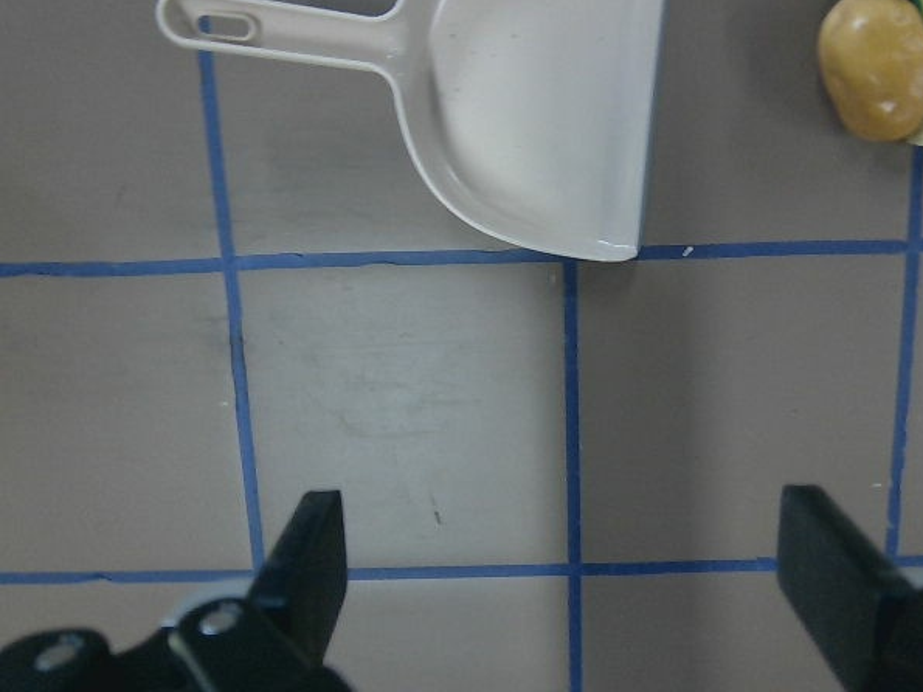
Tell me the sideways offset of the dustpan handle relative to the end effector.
left by 6.1in
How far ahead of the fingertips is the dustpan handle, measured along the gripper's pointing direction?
approx. 10.9in
